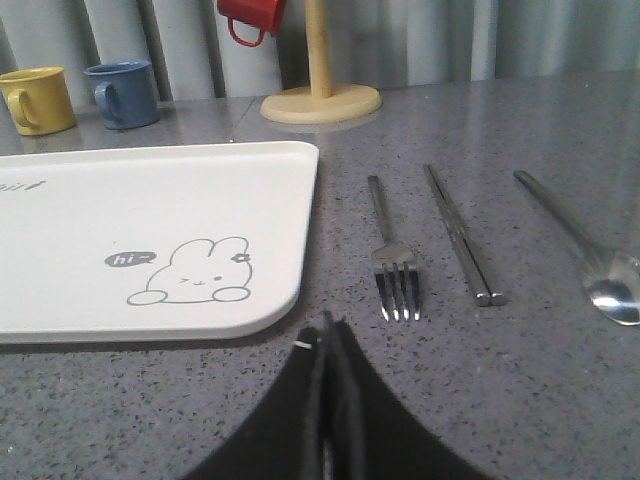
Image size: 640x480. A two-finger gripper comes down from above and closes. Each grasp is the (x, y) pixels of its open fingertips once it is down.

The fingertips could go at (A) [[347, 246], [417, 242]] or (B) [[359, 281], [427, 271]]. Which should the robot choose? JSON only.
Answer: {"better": "B", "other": "misses"}

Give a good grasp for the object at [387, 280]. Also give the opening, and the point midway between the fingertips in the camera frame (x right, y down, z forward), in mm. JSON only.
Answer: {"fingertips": [[353, 281], [435, 275]], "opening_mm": 44, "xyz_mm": [42, 27, 264]}

